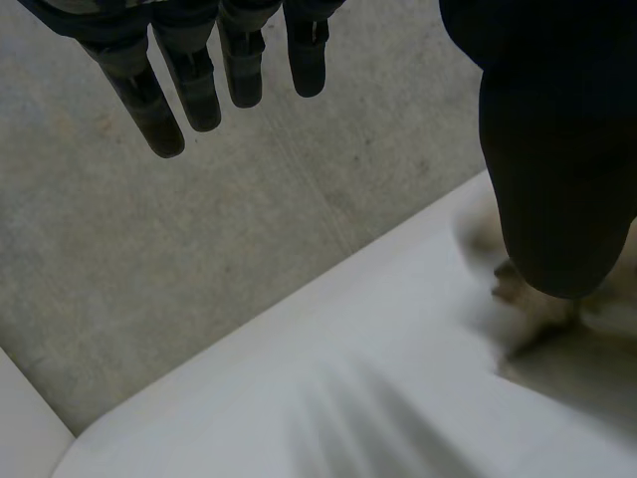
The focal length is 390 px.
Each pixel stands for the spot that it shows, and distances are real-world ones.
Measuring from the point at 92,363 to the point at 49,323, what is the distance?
0.313 feet

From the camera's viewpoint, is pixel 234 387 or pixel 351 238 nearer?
pixel 234 387

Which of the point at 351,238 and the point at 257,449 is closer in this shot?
the point at 257,449

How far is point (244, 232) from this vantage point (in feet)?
2.271

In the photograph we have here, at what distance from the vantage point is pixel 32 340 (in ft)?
2.057

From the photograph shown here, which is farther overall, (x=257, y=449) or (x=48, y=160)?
(x=48, y=160)

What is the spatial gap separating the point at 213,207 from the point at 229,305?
0.175m

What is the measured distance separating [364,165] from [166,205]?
1.184 feet

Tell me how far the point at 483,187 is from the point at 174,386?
615 mm

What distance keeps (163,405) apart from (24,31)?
0.596 metres

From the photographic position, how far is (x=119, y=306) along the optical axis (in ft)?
2.145

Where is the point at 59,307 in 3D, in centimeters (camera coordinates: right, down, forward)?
(-42.5, 10.6, 63.2)

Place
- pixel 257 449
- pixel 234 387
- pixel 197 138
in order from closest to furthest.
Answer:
1. pixel 257 449
2. pixel 234 387
3. pixel 197 138

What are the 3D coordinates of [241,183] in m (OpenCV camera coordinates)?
(-0.137, -0.103, 0.684)

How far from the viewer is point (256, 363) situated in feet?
1.664

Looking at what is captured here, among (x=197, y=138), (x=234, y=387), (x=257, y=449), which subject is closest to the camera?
(x=257, y=449)

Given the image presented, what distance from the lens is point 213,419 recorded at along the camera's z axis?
42.7cm

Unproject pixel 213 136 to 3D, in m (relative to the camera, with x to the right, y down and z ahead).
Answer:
(-0.181, -0.180, 0.667)

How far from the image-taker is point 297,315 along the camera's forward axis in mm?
597

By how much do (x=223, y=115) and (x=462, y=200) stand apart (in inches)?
17.49

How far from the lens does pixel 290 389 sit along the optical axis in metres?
0.402

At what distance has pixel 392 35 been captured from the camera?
0.726 metres

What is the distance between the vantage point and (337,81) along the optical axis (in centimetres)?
70.9
